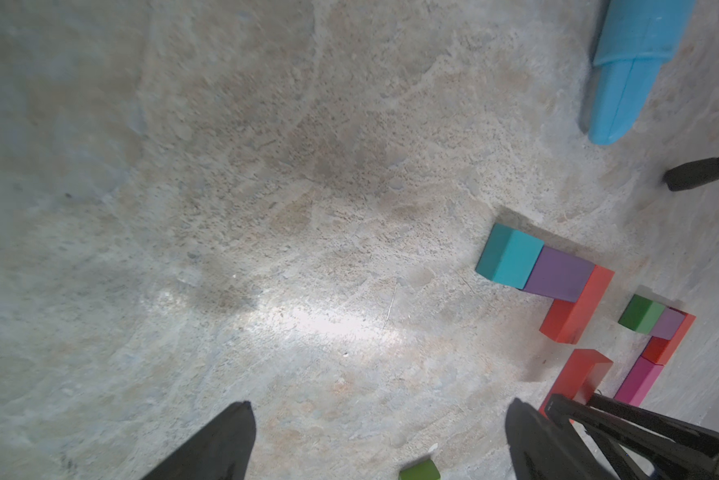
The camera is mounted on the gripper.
**Question:** How far is the green square at (x=643, y=312) from the end effector fingertips?
**Answer:** 279 mm

**Question:** relative position of the teal block at (x=512, y=249) wrt fingertips in gripper coords
**Answer:** right by 73 mm; up by 22 mm; forward by 74 mm

**Question:** The gripper needs to line up with the red block at (x=567, y=319); what side-to-side move does that take?
**Answer:** right by 135 mm

**Question:** Which way is the purple block at (x=561, y=271) from the hand, and how far along each of the hand's axes?
**Answer:** right by 115 mm; up by 1 mm; forward by 89 mm

